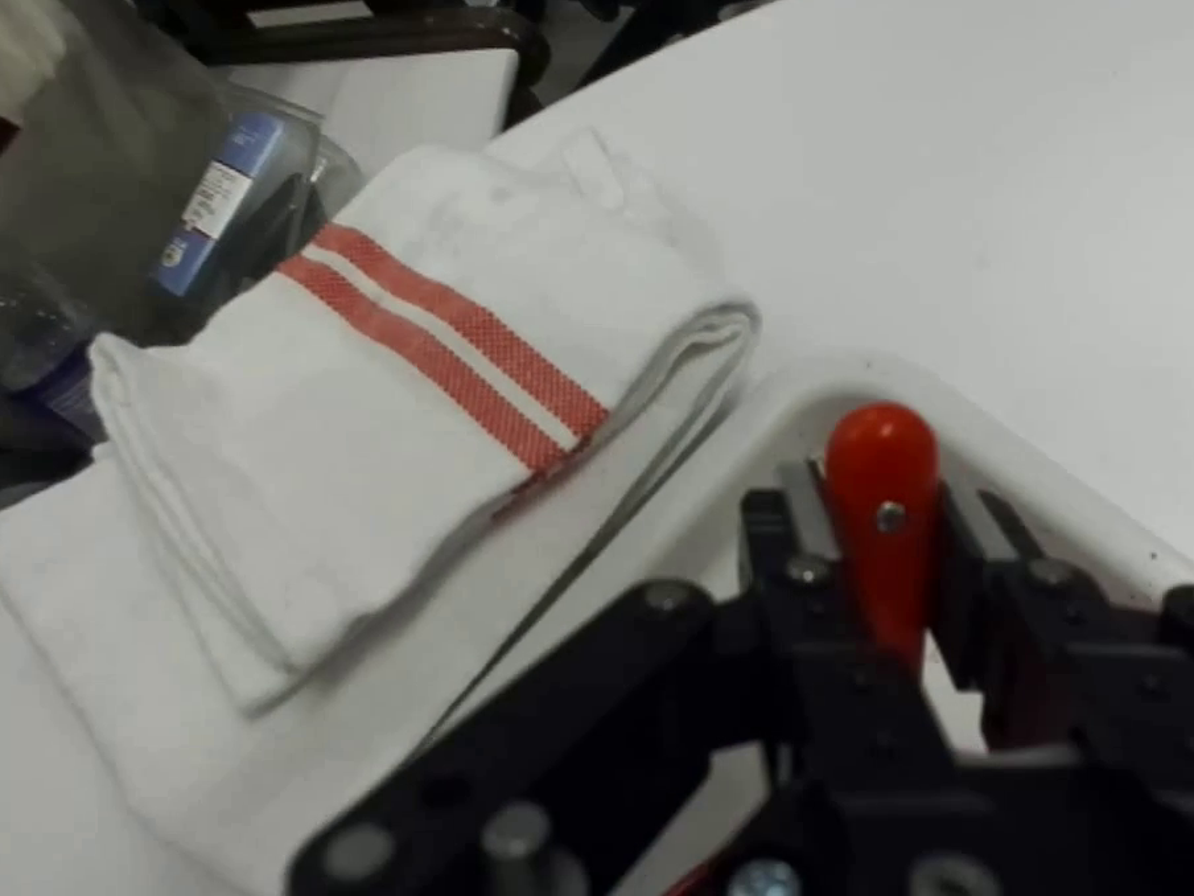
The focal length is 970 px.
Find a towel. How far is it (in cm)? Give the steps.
Pixel: (354, 484)
Edges: (88, 728), (609, 157)
Size in the image = √((609 - 88)² + (728 - 157)²) = 773 px
Real size ≈ 20.0 cm
Distance = focal length · real size / size in the image = 970 · 20.0 / 773 = 25.1 cm
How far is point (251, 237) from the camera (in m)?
0.53
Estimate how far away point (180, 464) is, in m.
0.24
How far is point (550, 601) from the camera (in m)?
0.23
